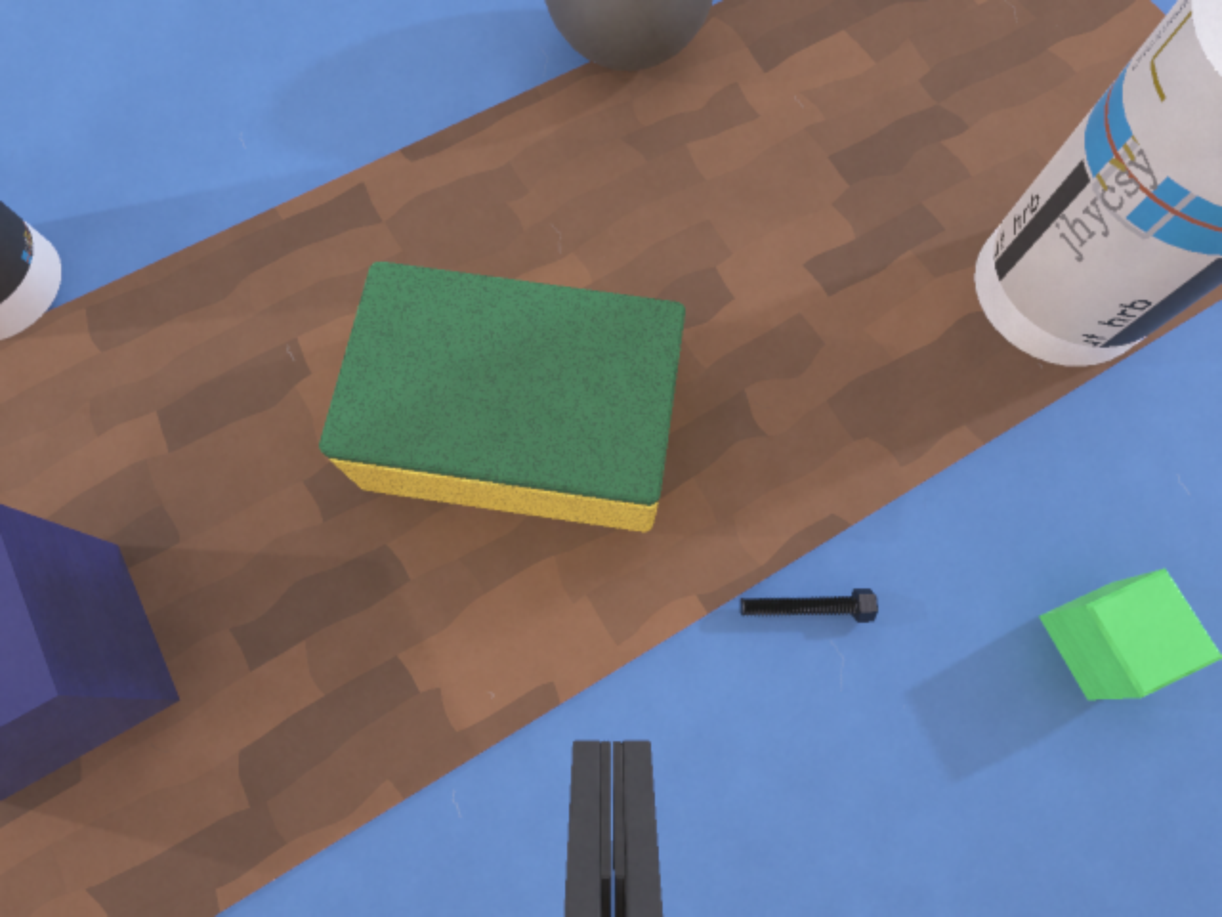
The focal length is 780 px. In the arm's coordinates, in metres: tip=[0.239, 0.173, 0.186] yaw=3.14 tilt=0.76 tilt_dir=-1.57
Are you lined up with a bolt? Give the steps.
Bolt: pixel (827, 604)
Going straight down, the gripper lands at: (609, 743)
Error right in the picture ≈ 0.068 m
Error up in the picture ≈ 0.041 m
Picture right, in the arm's axes = (cos(yaw), sin(yaw)) = (cos(3.14), sin(3.14)) = (-1.000, 0.002)
Picture up, in the arm's axes = (-sin(yaw), cos(yaw)) = (-0.002, -1.000)
Move = error right · picture right + error up · picture up = 0.068 · (-1.000, 0.002) + 0.041 · (-0.002, -1.000) = (-0.068, -0.041) m
Goal = tip + move = (0.239, 0.173) + (-0.068, -0.041) = (0.171, 0.132) m
Distance to move = √((-0.068)² + (-0.041)²) = 0.079 m
Lined up (within 0.02 m)? 0.079 ≥ 0.02, so no
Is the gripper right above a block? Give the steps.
Block: pixel (1131, 637)
Going straight down, the gripper lands at: (609, 743)
Error right in the picture ≈ 0.149 m
Error up in the picture ≈ 0.029 m
Picture right, in the arm's axes = (cos(yaw), sin(yaw)) = (cos(3.14), sin(3.14)) = (-1.000, 0.002)
Picture up, in the arm's axes = (-sin(yaw), cos(yaw)) = (-0.002, -1.000)
Move = error right · picture right + error up · picture up = 0.149 · (-1.000, 0.002) + 0.029 · (-0.002, -1.000) = (-0.149, -0.029) m
Goal = tip + move = (0.239, 0.173) + (-0.149, -0.029) = (0.090, 0.144) m
Distance to move = √((-0.149)² + (-0.029)²) = 0.152 m
Lined up (within 0.02 m)? 0.152 ≥ 0.02, so no
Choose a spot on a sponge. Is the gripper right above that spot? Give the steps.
Sponge: pixel (506, 394)
Going straight down, the gripper lands at: (609, 743)
Error right in the picture ≈ -0.031 m
Error up in the picture ≈ 0.099 m
Picture right, in the arm's axes = (cos(yaw), sin(yaw)) = (cos(3.14), sin(3.14)) = (-1.000, 0.002)
Picture up, in the arm's axes = (-sin(yaw), cos(yaw)) = (-0.002, -1.000)
Move = error right · picture right + error up · picture up = -0.031 · (-1.000, 0.002) + 0.099 · (-0.002, -1.000) = (0.031, -0.099) m
Goal = tip + move = (0.239, 0.173) + (0.031, -0.099) = (0.270, 0.074) m
Distance to move = √(0.031² + (-0.099)²) = 0.104 m
Lined up (within 0.02 m)? 0.104 ≥ 0.02, so no
